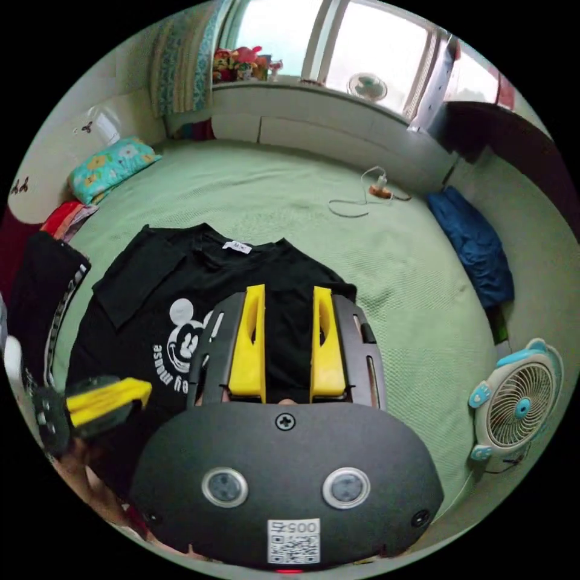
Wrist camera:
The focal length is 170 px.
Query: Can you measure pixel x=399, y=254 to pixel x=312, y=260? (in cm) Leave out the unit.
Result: 29.8
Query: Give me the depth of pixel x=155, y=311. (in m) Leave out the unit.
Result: 0.246
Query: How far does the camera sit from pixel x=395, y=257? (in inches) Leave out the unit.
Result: 16.9
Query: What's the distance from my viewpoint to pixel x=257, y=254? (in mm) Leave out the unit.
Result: 337
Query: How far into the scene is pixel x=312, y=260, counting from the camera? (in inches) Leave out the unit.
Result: 13.7
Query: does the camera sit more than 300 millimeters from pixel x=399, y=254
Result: Yes.
